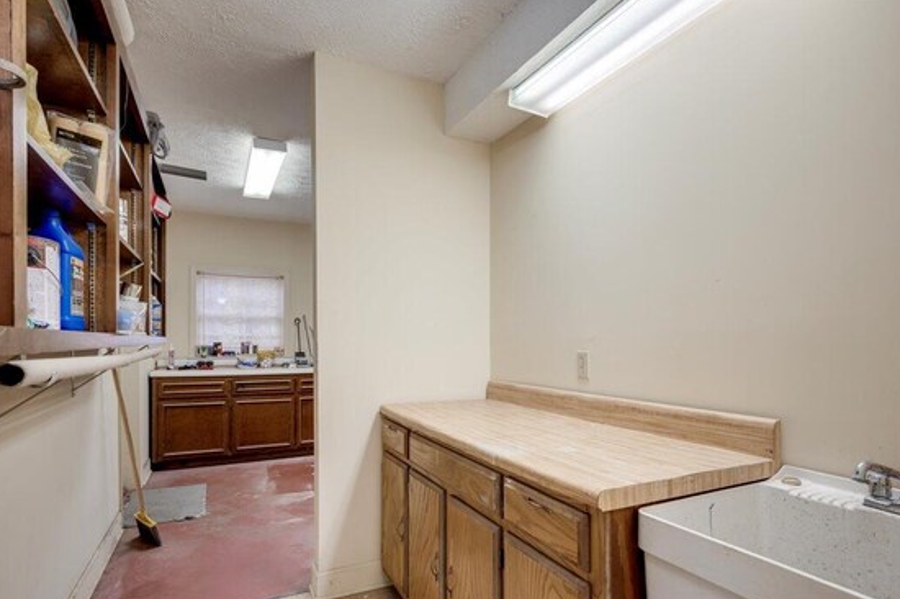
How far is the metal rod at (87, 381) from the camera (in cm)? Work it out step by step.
Opposite edges: (70, 395), (101, 372)
Real span ≈ 18.0 cm
Apparent span = sqrt((101 - 70)^2 + (395 - 372)^2) = 39 px
Focal length ≈ 470 px
Distance from the camera = focal length * real span / apparent span = 470 * 18.0 / 39 = 216.9 cm
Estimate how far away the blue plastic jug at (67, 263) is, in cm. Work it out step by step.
Opposite edges: (49, 210), (83, 330)
Real span ≈ 37.5 cm
Apparent span = sqrt((83 - 49)^2 + (330 - 210)^2) = 125 px
Distance from the camera = focal length * real span / apparent span = 470 * 37.5 / 125 = 141.0 cm
